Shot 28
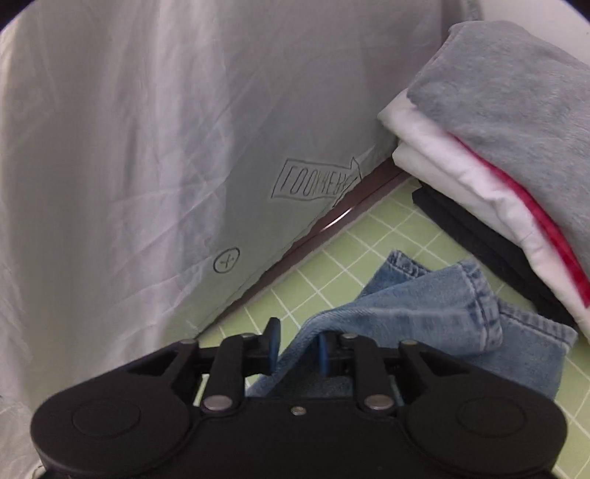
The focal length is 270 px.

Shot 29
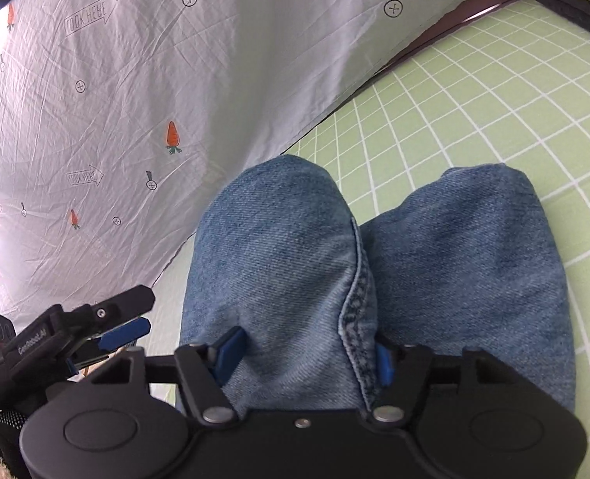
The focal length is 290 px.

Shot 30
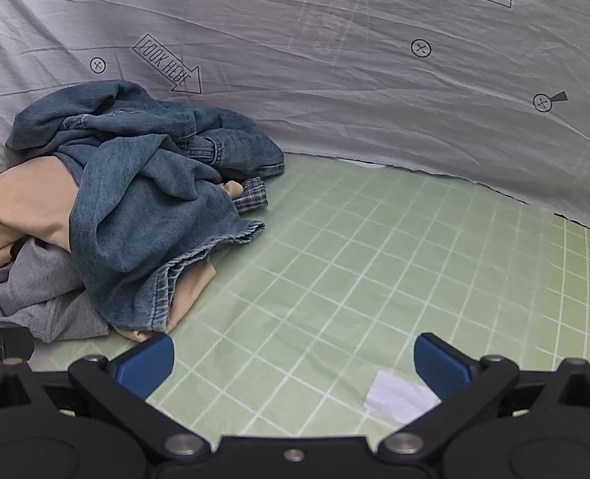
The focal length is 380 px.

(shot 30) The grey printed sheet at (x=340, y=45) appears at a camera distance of 498 millimeters.
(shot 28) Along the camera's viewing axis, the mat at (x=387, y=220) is 316 millimeters out.
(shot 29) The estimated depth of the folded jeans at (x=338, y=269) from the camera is 113 millimeters.
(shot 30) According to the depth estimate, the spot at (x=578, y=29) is 316 millimeters from the camera.
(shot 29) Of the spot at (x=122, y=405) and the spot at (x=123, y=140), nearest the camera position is the spot at (x=122, y=405).
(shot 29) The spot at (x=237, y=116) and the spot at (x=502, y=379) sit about 495 millimeters from each other.
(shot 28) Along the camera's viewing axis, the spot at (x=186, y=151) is 177 millimeters out.
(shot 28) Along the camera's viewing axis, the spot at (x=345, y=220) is 341 millimeters out.
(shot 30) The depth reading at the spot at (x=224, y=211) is 443 millimeters.
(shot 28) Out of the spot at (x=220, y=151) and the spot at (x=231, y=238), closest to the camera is the spot at (x=220, y=151).
